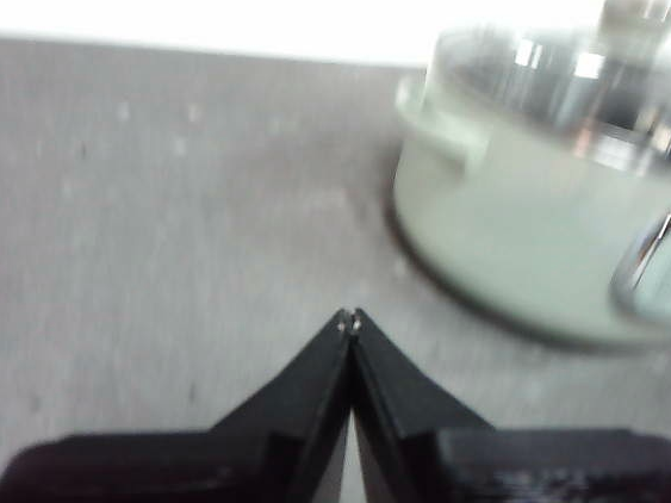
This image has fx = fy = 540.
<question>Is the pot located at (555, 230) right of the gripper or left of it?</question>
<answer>right</answer>
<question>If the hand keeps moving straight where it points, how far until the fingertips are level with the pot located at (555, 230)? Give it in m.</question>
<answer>0.168</answer>
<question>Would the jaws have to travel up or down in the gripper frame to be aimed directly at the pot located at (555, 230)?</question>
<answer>down</answer>
